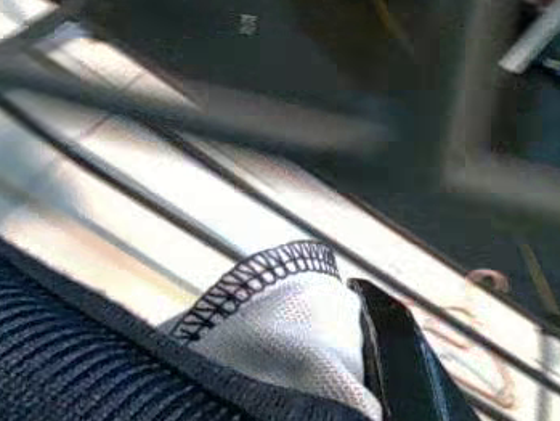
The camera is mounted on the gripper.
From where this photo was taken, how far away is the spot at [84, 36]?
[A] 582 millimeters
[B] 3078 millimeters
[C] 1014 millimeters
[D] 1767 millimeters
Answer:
[C]
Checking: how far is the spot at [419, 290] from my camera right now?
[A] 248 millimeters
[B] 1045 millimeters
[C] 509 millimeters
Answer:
[B]
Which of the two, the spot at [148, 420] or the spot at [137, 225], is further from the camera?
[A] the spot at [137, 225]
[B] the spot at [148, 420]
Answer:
[A]
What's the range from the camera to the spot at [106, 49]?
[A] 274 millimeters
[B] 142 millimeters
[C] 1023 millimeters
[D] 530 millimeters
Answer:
[C]
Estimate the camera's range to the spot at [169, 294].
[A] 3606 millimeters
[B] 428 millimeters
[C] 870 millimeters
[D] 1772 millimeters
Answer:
[C]
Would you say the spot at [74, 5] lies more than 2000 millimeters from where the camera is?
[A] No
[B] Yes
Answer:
[A]
